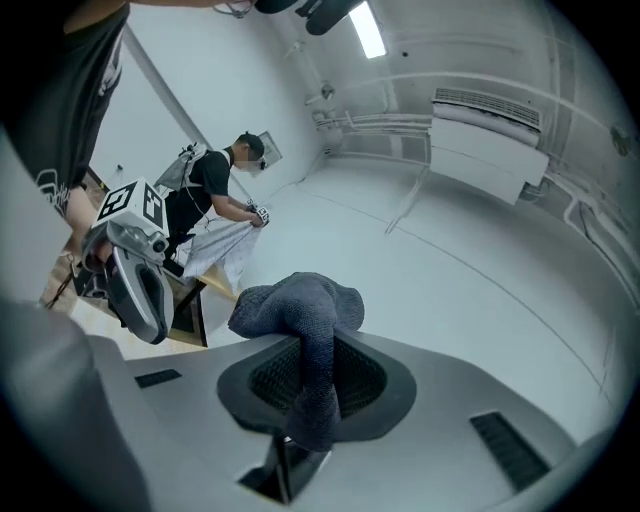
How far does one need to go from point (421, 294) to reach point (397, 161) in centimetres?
170.9

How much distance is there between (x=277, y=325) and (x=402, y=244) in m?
1.25

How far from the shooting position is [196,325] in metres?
1.34

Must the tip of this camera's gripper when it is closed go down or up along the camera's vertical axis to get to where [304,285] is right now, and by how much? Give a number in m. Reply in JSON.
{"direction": "up", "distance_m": 0.030}

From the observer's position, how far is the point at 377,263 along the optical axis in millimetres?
1120

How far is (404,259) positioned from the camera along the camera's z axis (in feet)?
3.45

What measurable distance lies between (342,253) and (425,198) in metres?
1.05

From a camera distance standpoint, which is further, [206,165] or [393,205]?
[393,205]

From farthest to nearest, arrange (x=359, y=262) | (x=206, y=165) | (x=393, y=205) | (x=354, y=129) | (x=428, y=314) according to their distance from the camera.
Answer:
(x=354, y=129) > (x=393, y=205) > (x=359, y=262) > (x=428, y=314) > (x=206, y=165)

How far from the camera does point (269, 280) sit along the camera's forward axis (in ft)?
4.64

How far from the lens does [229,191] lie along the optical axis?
1.91 meters

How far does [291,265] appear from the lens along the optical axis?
4.662ft

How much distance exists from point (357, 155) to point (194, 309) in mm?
3117

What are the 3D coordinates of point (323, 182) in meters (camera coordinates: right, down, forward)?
(0.078, -1.066, 2.129)

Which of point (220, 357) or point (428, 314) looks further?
point (428, 314)

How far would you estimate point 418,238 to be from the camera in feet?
3.62

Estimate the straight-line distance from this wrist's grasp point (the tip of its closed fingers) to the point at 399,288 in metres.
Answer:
1.03

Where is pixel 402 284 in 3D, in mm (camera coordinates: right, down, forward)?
(583, 212, 958)

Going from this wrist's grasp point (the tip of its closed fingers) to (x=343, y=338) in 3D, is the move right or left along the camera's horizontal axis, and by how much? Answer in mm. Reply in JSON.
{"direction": "right", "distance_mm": 22}

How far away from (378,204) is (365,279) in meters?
0.85

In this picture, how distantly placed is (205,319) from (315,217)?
5.731ft

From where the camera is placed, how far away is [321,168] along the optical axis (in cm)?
246.1

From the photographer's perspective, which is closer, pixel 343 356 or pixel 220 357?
pixel 220 357

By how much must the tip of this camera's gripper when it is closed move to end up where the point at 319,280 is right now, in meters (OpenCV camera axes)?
(0.008, -0.032, 0.012)

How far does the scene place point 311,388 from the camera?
93mm

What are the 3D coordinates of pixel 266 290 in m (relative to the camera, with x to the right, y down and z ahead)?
(-0.043, 0.030, 0.119)

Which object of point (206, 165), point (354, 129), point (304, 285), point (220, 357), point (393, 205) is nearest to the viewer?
point (220, 357)
